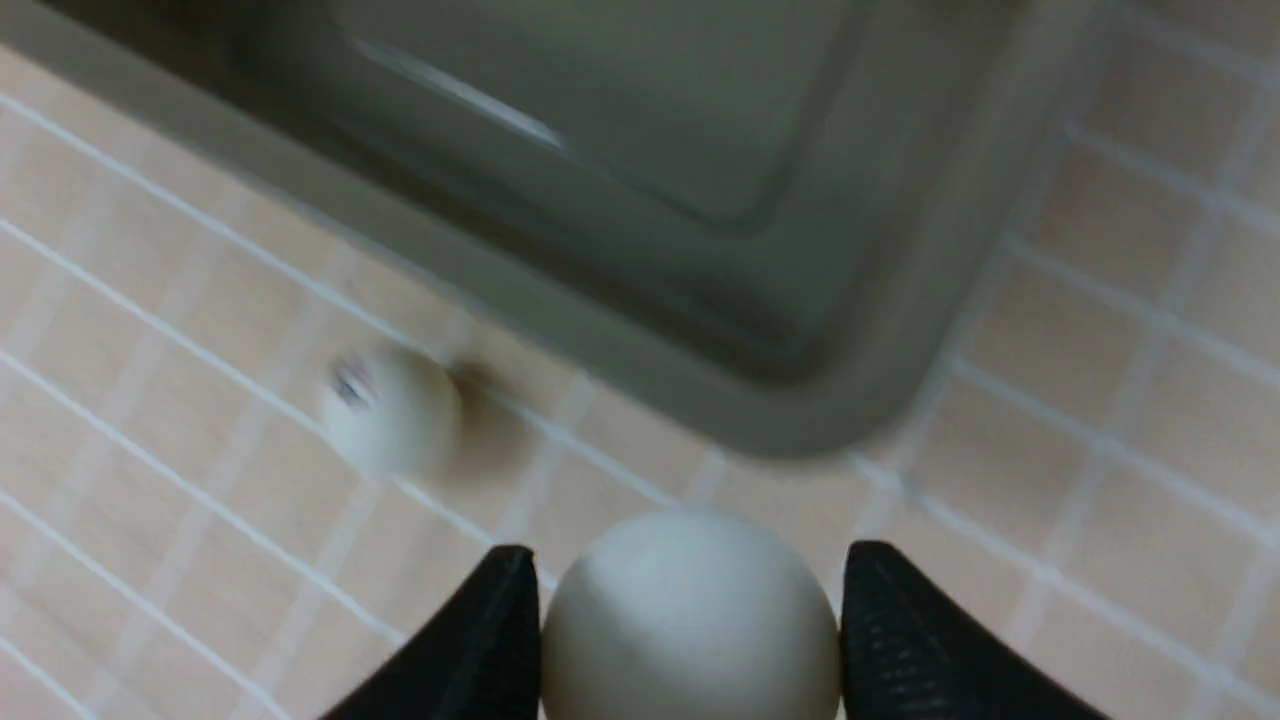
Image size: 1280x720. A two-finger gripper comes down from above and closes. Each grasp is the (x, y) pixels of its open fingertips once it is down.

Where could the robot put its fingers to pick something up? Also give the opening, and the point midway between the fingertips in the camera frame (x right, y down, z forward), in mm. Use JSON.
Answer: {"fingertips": [[394, 511], [436, 323]], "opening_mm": 60, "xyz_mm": [-77, 13, 285]}

